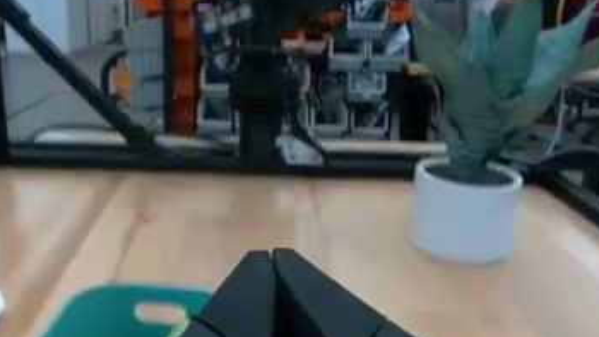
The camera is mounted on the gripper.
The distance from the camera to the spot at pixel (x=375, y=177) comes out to 76.8 centimeters.
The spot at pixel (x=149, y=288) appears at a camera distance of 34.9 centimeters.
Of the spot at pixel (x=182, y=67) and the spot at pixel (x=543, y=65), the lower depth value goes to the spot at pixel (x=543, y=65).
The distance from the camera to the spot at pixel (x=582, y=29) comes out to 53.6 centimeters.
